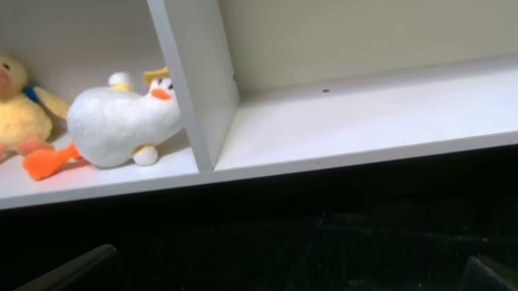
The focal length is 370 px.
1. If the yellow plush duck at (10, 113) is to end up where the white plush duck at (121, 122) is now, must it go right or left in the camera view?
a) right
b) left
a
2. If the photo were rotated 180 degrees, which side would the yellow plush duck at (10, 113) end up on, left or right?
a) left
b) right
b
